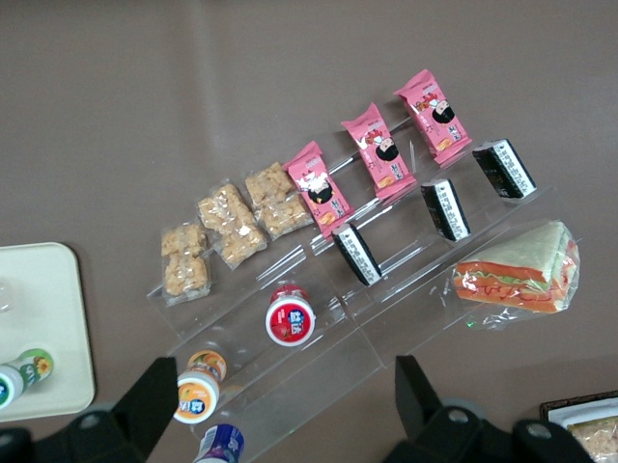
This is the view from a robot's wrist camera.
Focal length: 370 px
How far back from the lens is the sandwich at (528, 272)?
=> 0.351 m
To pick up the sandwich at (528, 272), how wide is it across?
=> 0.123 m
